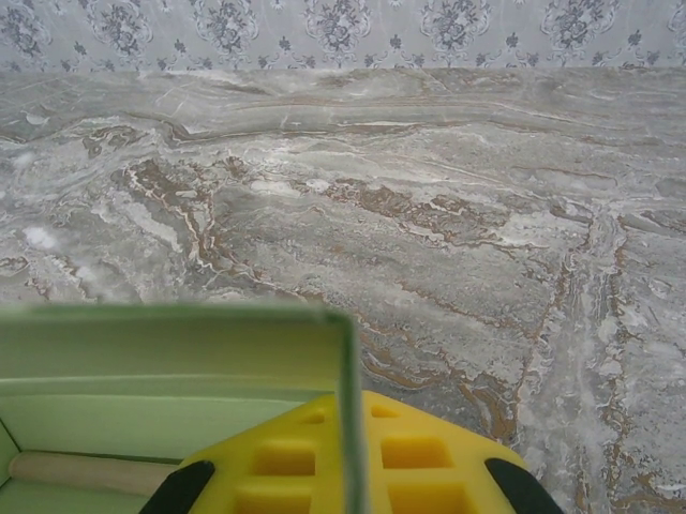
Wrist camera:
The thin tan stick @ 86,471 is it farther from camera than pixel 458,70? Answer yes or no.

No

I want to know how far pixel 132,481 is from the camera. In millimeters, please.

It's about 155 mm away.

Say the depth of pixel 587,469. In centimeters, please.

16.5 cm, roughly.

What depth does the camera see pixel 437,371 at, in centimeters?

Somewhere near 19.7 cm.

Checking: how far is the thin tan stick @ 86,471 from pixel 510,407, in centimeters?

It comes to 17.3 cm.

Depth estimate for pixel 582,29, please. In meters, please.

Approximately 0.402 m.

